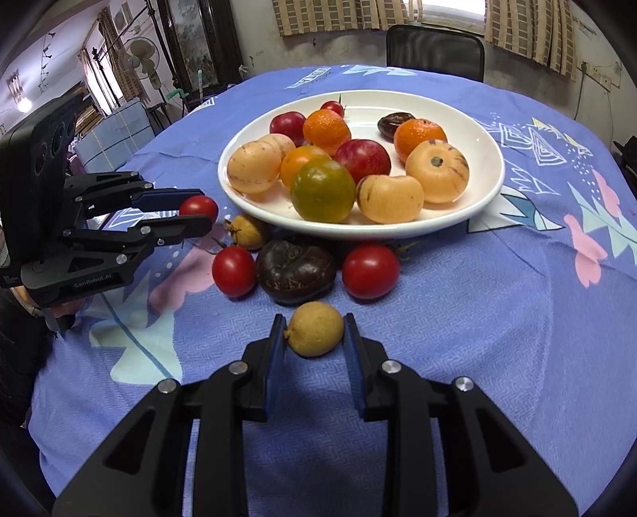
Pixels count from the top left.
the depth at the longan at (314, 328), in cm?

approximately 10.7 centimetres

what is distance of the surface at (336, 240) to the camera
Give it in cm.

approximately 13.9 centimetres

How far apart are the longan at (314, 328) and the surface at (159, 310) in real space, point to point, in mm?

approximately 126 millimetres

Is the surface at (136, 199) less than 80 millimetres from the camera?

no

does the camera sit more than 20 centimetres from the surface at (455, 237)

no

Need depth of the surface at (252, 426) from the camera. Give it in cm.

approximately 10.0 centimetres

